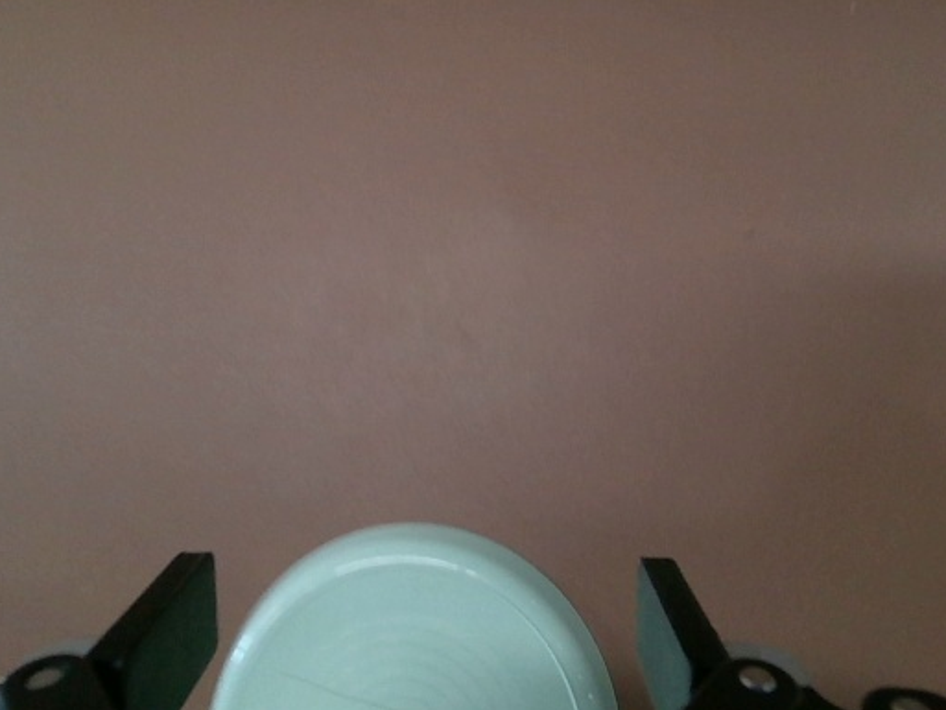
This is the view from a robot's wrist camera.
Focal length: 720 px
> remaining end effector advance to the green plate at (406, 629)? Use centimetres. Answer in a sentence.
The remaining forward travel before the fingers are even with the green plate is 11.8 cm.
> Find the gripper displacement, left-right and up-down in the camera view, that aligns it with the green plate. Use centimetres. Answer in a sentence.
In its own frame, the gripper should go toward the green plate by 1.7 cm left and 8.2 cm down.
